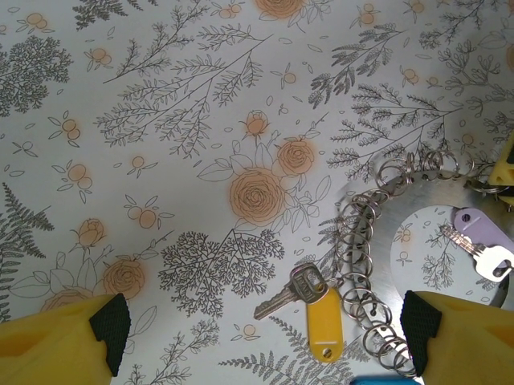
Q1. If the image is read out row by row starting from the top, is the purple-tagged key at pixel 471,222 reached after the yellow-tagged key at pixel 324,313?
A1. No.

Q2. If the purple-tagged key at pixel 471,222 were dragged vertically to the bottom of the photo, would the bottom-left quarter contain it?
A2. No.

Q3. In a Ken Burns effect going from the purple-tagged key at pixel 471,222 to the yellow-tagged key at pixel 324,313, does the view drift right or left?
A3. Left.

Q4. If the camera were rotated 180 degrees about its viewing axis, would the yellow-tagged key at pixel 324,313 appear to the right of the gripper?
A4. No.

